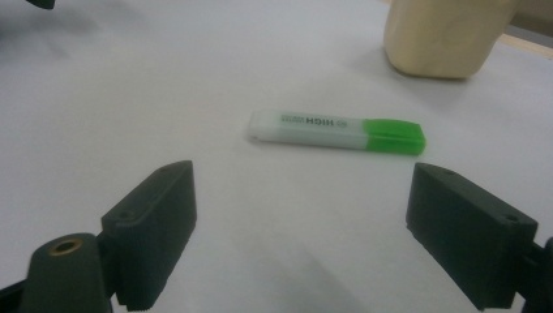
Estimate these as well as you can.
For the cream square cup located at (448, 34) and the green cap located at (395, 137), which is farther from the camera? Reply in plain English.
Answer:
Ranking the cream square cup located at (448, 34) and the green cap located at (395, 137) by depth, the farther comes out as the cream square cup.
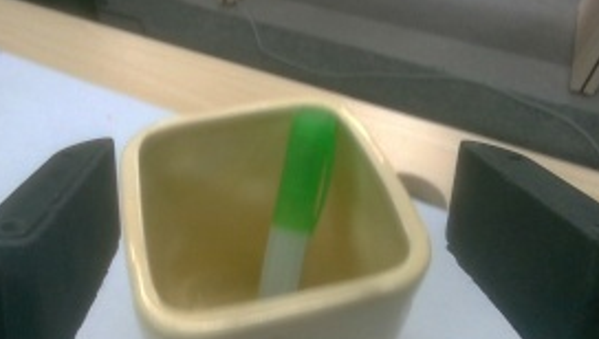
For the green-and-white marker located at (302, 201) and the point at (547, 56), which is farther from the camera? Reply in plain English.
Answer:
Ranking the green-and-white marker located at (302, 201) and the point at (547, 56) by depth, the farther comes out as the point at (547, 56).
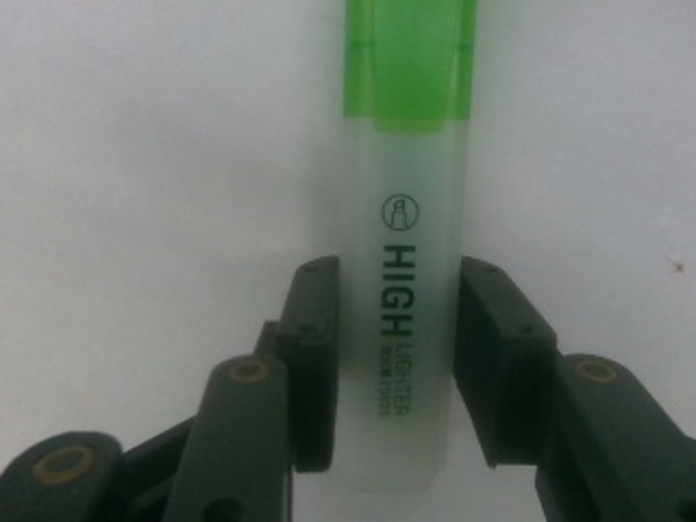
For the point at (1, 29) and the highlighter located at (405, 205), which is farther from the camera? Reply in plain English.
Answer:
Ranking the point at (1, 29) and the highlighter located at (405, 205) by depth, the farther comes out as the point at (1, 29).
